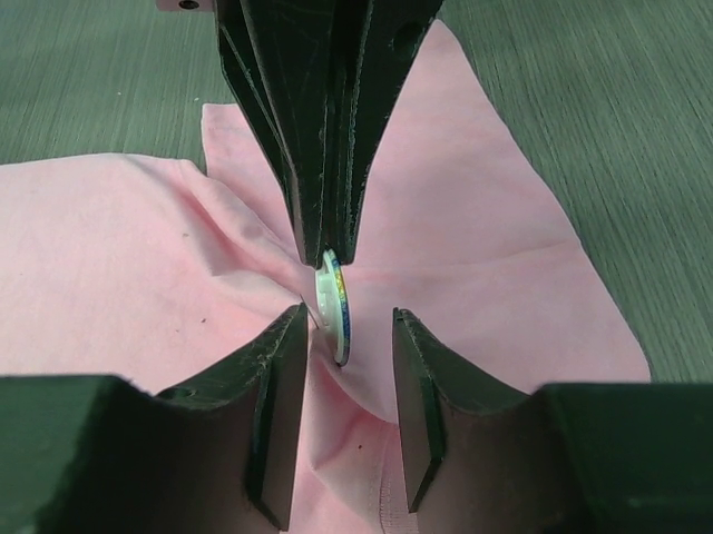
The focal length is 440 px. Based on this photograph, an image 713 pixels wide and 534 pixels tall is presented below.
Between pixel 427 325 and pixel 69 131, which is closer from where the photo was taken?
pixel 427 325

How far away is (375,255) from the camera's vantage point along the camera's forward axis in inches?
9.61

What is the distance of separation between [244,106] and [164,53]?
26.6cm

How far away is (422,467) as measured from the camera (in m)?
0.08

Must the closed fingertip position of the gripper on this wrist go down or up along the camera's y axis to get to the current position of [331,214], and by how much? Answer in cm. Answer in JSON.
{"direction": "up", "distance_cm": 3.5}

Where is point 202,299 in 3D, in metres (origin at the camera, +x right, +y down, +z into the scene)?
(-0.091, 0.019, 0.253)

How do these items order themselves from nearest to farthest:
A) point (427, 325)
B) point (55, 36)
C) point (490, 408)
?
point (490, 408) < point (427, 325) < point (55, 36)

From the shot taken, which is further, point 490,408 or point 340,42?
point 340,42

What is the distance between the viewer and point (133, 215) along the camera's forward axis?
0.944 ft

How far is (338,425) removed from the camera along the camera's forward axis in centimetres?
17.4

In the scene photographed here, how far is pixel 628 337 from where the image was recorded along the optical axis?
0.20 metres

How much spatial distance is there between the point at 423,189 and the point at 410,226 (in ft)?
0.08

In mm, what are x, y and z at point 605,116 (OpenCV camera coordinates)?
(145, -88, 254)

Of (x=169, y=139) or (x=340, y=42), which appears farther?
(x=169, y=139)

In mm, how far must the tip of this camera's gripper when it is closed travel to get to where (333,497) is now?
99

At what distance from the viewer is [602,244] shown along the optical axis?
0.737 ft

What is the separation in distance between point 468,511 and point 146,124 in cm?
34.7

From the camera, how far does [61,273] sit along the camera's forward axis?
0.28 meters

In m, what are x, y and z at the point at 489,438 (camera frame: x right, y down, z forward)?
(0.015, 0.019, 0.049)

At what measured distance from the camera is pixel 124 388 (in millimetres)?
38

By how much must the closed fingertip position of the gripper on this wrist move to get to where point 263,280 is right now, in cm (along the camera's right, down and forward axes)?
(-4.9, -1.0, 8.9)

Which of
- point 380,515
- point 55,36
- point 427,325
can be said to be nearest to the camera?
point 380,515

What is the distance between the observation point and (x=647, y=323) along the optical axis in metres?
0.20

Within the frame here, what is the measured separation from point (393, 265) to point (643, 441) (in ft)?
0.68

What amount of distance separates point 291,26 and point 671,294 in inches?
8.33

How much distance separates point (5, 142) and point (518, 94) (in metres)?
0.39

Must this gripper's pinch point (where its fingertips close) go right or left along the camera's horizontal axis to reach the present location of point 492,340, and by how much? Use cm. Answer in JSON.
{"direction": "right", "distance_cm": 6.8}
